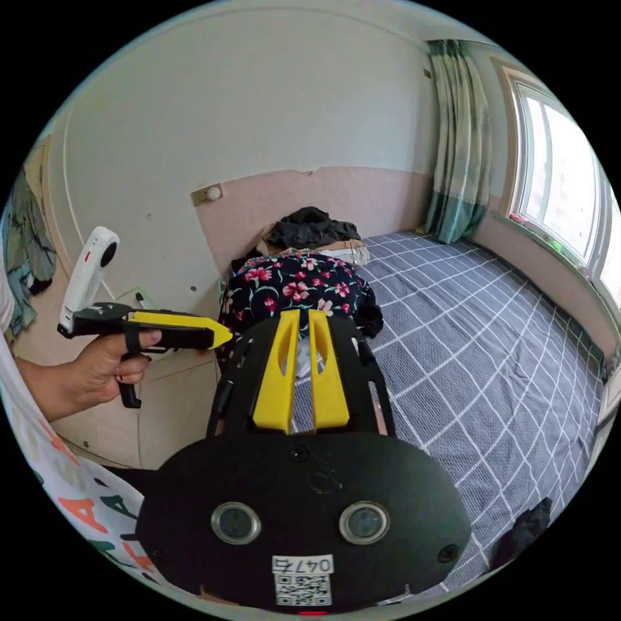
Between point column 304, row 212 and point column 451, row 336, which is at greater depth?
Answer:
point column 304, row 212
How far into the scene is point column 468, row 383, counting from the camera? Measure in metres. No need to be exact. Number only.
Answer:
0.44
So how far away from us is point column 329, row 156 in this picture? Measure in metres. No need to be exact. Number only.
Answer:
0.81
